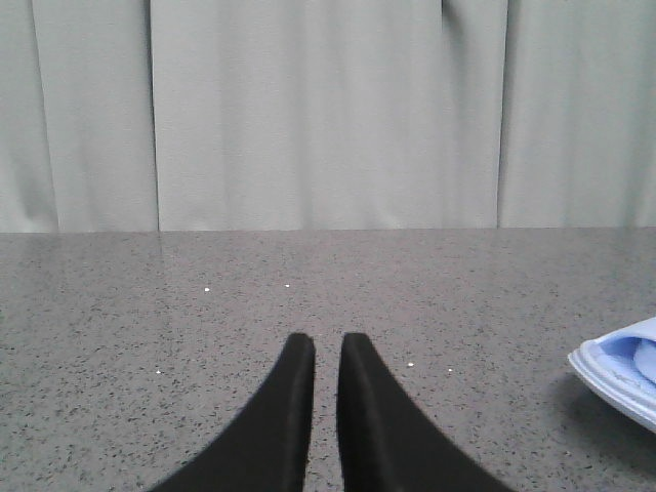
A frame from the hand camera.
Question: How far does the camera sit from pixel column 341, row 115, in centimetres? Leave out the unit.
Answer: 62.1

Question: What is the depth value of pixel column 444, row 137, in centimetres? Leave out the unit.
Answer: 63.0

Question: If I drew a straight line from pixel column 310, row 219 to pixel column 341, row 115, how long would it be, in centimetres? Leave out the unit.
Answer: 13.7

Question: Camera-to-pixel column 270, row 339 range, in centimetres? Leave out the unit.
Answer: 36.9

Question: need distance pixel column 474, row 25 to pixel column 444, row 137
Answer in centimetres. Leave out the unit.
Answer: 13.2

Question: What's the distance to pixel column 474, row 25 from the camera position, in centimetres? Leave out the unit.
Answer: 59.0

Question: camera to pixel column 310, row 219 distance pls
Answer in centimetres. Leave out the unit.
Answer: 64.8

